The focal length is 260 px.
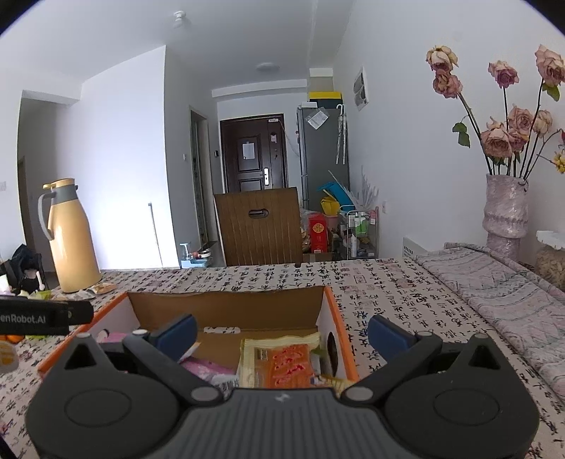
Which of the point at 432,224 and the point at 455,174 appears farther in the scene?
the point at 432,224

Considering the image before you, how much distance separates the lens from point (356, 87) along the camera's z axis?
1.976 meters

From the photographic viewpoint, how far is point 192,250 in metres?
3.270

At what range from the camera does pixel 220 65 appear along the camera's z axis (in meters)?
2.918

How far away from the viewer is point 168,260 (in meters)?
2.796

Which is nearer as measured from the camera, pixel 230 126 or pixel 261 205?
pixel 261 205

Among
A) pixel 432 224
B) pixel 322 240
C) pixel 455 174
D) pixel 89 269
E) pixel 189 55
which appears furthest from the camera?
pixel 189 55

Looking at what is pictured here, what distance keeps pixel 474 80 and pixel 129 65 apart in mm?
3346

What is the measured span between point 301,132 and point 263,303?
112.44 inches

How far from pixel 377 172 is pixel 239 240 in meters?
1.304

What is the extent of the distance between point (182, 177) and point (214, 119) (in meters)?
1.854

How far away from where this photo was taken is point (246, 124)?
4.342 metres

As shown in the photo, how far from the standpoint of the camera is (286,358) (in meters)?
0.239

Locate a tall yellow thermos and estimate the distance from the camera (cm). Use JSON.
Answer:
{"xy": [70, 237], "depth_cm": 52.8}

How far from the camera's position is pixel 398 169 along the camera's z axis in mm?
1475

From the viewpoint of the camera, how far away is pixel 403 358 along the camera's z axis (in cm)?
7.1

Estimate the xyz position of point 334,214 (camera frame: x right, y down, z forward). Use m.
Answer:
(0.516, -0.421, 2.645)

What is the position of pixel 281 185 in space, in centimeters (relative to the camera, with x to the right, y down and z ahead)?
(-4.6, -126.6, 467.4)

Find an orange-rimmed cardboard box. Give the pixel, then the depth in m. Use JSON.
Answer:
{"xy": [335, 311], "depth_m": 0.290}
